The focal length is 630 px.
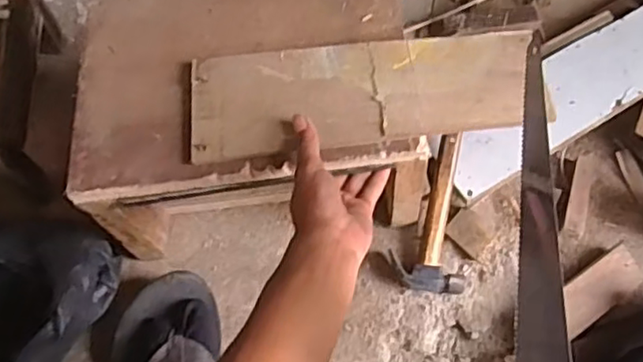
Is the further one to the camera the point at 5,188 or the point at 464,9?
the point at 464,9

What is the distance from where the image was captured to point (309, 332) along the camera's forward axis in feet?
1.453

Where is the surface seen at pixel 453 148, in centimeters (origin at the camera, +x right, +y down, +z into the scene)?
(16.7, -4.1, 77.6)

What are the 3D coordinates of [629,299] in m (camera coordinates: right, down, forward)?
(0.364, 0.140, 0.716)

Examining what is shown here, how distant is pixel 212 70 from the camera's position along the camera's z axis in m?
0.623

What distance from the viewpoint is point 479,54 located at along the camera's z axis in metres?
0.616

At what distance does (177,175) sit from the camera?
23.52 inches

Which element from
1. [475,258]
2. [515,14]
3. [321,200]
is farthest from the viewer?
[515,14]

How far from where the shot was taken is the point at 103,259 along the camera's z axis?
71.2cm

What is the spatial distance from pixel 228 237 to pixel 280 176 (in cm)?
23.0

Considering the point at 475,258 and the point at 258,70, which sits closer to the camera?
the point at 258,70

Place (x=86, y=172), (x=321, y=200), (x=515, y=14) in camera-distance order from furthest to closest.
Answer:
1. (x=515, y=14)
2. (x=86, y=172)
3. (x=321, y=200)

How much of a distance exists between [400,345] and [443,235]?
0.135m

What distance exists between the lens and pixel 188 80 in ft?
2.041

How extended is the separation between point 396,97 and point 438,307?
28.4 centimetres

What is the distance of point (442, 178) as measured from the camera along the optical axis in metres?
0.766

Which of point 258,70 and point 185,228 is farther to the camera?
point 185,228

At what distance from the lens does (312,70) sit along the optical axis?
616 mm

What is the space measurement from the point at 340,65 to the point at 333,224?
0.581 ft

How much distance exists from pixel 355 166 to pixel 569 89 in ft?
1.243

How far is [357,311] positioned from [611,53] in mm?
485

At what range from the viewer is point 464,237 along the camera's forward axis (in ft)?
2.509

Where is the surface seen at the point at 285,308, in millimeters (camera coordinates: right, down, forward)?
(-21, 85, 449)
